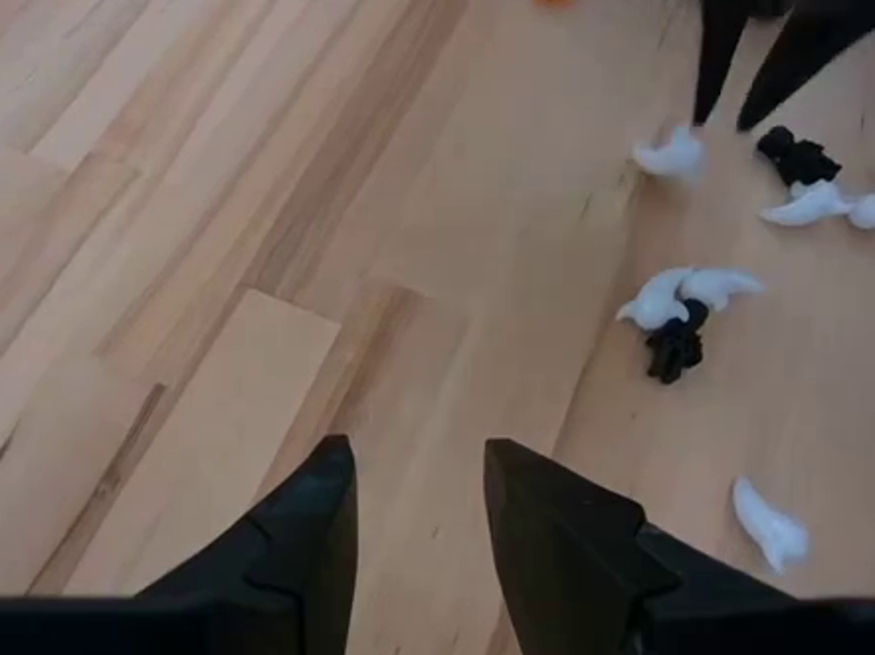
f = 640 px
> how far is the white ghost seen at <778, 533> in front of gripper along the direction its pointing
Roughly 9.2 centimetres
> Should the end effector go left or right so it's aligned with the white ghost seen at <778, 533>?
Right
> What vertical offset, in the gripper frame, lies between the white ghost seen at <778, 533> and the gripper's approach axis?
Down by 7.6 centimetres
